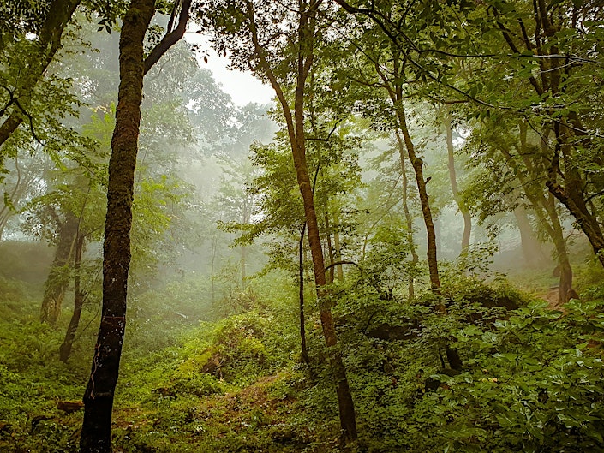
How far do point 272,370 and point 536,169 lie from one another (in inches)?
353

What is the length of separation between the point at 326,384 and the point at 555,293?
43.5 feet

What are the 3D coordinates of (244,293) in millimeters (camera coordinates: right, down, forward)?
(-3194, 3633, 18707)

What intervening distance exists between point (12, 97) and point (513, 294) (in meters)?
12.4

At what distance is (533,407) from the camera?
2758 mm

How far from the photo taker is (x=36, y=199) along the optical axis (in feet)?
30.3

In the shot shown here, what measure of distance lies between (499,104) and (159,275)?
27.9 metres

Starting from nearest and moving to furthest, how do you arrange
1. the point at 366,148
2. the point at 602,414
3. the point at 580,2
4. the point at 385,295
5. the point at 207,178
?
the point at 580,2 < the point at 602,414 < the point at 385,295 < the point at 366,148 < the point at 207,178

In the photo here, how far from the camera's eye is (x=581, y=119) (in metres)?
6.83

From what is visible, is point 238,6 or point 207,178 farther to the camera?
point 207,178

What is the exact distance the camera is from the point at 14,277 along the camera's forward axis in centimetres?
1944

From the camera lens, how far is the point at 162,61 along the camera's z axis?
957 inches

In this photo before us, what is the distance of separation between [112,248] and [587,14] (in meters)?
9.33

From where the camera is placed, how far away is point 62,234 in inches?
554

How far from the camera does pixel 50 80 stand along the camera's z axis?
20.9 ft

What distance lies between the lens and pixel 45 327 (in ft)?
38.9

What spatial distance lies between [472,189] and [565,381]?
22.6 feet

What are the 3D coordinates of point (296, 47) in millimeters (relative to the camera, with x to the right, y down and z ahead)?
(-155, -3647, 7116)

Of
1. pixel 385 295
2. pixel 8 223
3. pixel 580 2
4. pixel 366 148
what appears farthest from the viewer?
pixel 8 223

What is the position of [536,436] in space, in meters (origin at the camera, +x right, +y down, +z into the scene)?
(1.47, 1.33, 2.38)

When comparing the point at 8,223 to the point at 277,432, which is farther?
the point at 8,223

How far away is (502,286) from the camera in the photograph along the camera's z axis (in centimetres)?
1029
